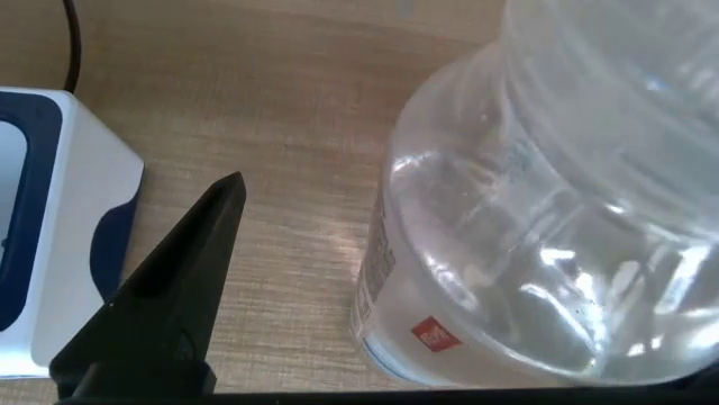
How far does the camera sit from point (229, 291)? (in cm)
19.2 cm.
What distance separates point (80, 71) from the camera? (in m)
0.233 m.
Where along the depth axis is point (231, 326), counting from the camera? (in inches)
7.3 in.
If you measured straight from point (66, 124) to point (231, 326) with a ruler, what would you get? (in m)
0.116 m.
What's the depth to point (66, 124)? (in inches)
5.7 in.
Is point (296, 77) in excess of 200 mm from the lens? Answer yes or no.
Yes.
